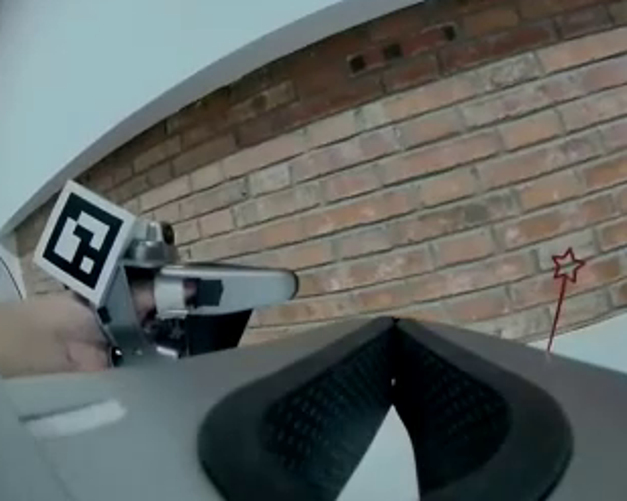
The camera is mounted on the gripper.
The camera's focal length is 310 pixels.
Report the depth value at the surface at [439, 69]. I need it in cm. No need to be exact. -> 46 centimetres
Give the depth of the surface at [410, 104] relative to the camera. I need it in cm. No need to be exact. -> 50 centimetres
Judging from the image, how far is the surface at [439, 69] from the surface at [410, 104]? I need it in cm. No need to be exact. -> 9 centimetres
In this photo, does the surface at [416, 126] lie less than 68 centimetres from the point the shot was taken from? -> yes
